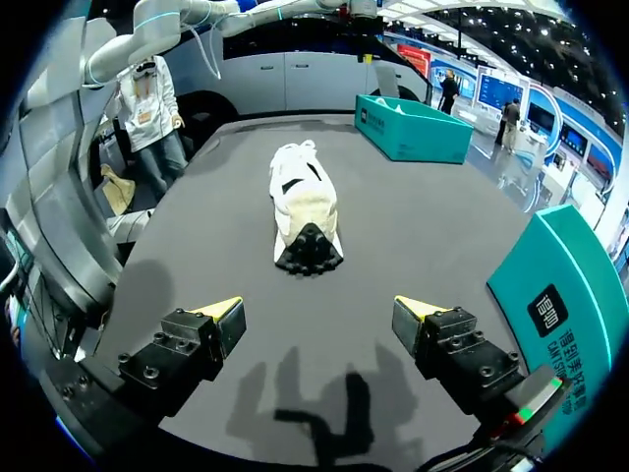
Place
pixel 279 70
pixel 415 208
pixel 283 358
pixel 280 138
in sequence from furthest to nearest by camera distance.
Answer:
pixel 279 70, pixel 280 138, pixel 415 208, pixel 283 358

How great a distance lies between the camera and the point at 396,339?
199 mm

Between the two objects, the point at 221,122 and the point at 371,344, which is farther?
the point at 221,122

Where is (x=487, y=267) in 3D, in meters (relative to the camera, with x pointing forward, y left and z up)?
(0.262, -0.286, -0.070)

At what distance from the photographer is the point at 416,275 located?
0.867 feet

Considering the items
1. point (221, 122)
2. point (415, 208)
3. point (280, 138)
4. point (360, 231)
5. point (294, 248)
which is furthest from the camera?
point (221, 122)

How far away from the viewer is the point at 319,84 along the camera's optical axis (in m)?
2.15

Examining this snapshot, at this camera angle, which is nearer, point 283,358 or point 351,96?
point 283,358

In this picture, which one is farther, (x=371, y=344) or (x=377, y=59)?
(x=377, y=59)

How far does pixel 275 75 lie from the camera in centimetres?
198.7

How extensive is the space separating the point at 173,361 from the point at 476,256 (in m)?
0.40

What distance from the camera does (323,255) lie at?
0.831 feet

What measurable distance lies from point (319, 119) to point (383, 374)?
994 millimetres

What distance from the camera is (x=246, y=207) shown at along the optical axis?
0.38 m

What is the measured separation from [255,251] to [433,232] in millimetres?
301

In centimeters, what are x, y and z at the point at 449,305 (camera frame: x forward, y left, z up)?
(22.4, -17.4, -10.5)

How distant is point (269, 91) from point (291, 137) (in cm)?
200.7

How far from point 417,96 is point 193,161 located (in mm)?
3044

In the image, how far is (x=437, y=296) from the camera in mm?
236

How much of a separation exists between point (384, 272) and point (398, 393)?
0.533ft

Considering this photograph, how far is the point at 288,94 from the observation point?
7.158ft

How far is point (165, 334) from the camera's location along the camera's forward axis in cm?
6.1

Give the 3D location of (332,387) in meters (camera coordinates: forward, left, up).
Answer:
(0.161, -0.013, -0.160)
